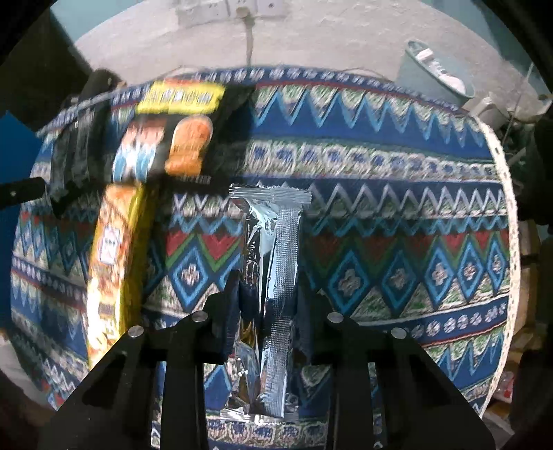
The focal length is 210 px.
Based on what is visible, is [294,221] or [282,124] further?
[282,124]

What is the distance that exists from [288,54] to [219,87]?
666 millimetres

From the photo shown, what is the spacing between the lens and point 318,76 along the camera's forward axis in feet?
0.469

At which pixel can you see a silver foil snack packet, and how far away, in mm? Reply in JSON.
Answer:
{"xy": [270, 277], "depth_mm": 99}

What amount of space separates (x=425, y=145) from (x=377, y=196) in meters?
0.072

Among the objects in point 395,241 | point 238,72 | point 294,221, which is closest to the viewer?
point 294,221

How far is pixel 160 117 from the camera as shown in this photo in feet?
0.366

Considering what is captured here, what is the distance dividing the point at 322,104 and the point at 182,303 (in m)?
0.181

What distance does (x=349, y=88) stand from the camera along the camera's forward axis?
0.460ft

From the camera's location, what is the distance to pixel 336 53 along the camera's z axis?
1.705ft

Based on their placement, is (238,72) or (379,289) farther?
(238,72)

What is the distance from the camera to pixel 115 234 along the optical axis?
0.115 m

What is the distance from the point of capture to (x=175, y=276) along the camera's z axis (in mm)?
138

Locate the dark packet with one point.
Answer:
(76,152)

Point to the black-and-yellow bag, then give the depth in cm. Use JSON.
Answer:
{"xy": [180, 135], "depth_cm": 11.0}

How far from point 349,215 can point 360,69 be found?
74.7cm

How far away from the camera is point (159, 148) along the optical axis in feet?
0.358

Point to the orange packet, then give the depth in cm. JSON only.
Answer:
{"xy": [111, 270], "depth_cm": 10.9}

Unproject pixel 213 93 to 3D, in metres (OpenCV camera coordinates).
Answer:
(-0.035, -0.085, 0.118)

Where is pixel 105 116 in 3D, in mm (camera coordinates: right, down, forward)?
(-179, -119, 162)

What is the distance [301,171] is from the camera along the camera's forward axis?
14.4 centimetres
